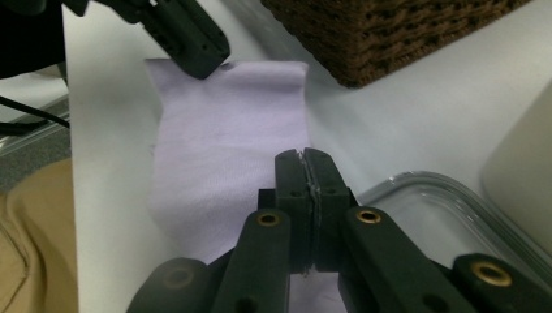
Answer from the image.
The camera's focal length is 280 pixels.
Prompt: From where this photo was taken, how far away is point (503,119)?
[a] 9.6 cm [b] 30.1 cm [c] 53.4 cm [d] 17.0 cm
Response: [d] 17.0 cm

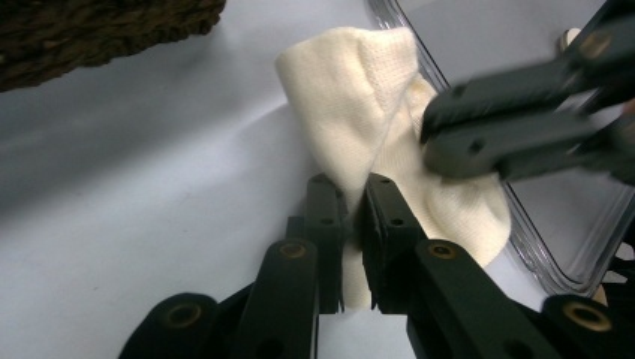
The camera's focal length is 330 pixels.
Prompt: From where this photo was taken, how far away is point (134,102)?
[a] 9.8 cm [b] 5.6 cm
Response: [a] 9.8 cm

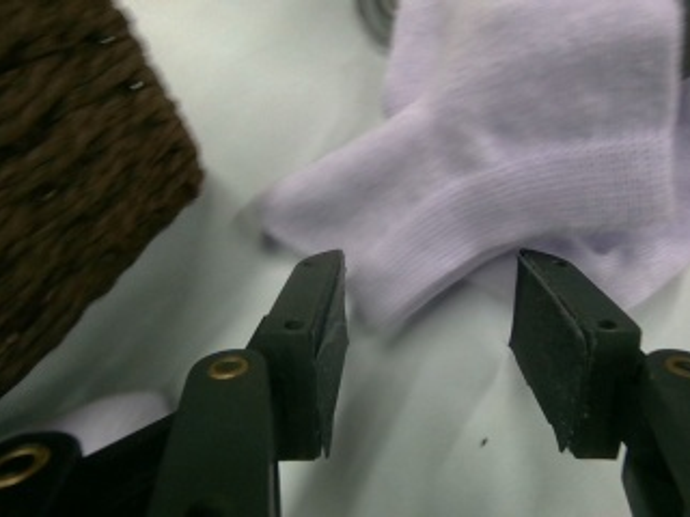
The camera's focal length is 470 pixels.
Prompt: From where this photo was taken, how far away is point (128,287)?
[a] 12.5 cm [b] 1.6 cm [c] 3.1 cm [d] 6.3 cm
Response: [a] 12.5 cm

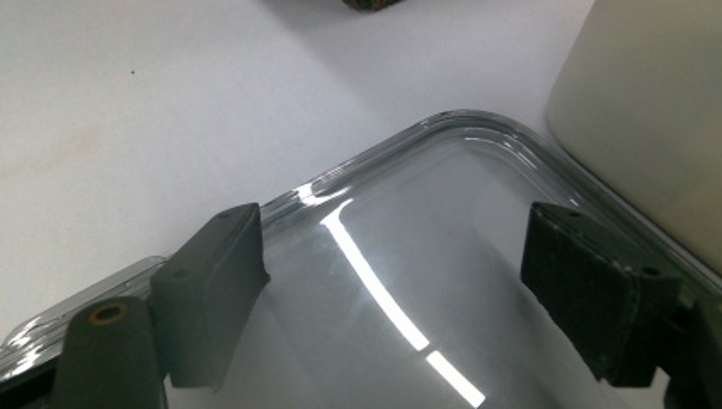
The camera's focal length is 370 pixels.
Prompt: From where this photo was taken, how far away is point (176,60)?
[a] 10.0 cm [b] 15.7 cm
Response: [b] 15.7 cm

